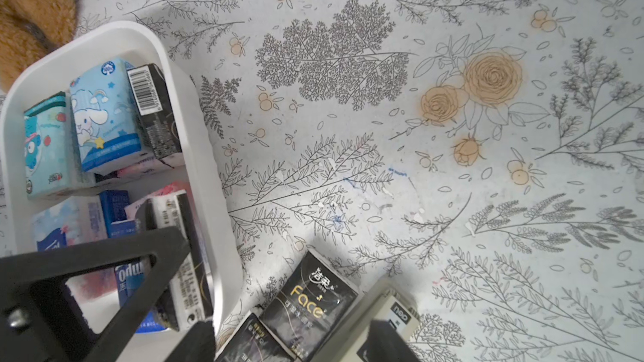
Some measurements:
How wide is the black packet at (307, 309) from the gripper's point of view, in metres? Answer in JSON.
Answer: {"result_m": 0.062}
